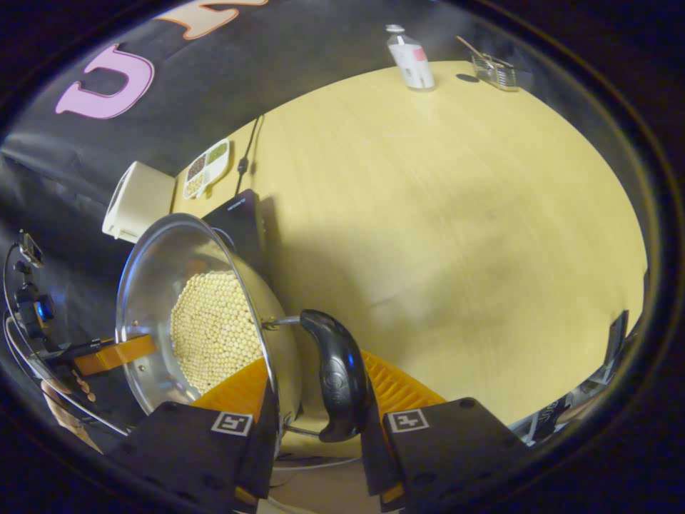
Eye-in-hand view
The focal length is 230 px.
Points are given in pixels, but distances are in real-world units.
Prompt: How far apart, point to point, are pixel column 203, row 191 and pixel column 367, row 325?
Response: 44.3 cm

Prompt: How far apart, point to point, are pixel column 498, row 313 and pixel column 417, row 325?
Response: 9.8 cm

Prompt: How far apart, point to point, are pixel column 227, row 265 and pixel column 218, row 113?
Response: 51.8 cm

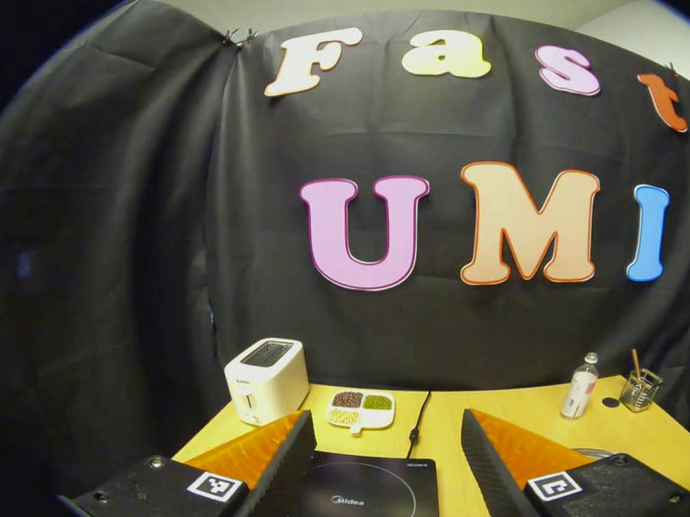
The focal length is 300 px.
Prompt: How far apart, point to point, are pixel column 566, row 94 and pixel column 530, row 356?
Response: 78.9 cm

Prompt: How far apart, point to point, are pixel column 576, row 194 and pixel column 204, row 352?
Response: 109.1 cm

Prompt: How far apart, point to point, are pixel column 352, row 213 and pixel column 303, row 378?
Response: 47.0 cm

